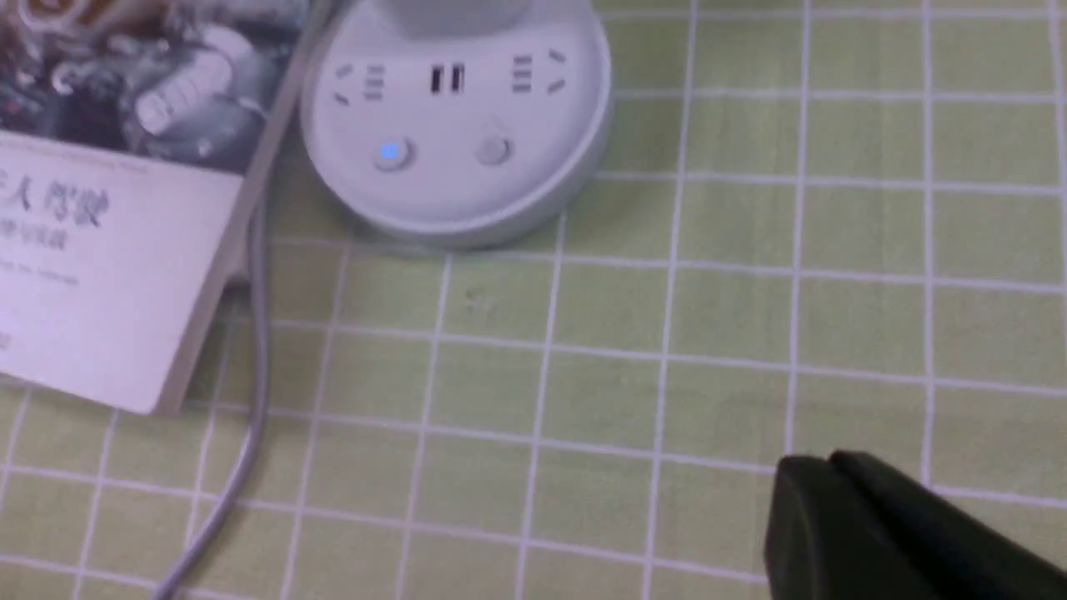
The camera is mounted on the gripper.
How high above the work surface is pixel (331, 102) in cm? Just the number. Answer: 3.2
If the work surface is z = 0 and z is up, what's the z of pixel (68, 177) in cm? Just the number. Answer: 3.9
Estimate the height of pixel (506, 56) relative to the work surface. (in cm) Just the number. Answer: 3.1
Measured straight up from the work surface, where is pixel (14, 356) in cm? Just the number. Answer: 4.1
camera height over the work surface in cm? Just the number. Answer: 30.5
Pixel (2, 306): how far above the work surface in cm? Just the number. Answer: 4.1
